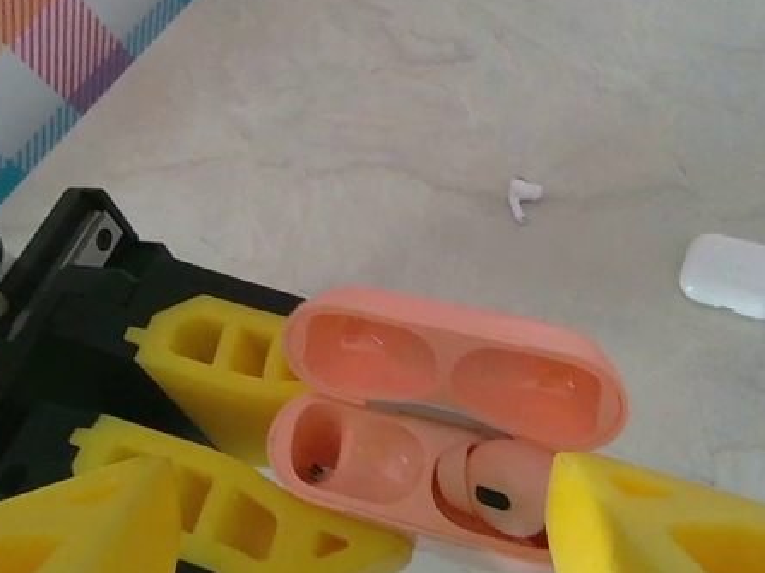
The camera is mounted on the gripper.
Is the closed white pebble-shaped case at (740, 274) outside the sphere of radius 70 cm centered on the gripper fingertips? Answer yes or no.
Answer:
No
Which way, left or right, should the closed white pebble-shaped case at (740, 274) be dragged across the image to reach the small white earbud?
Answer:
Left
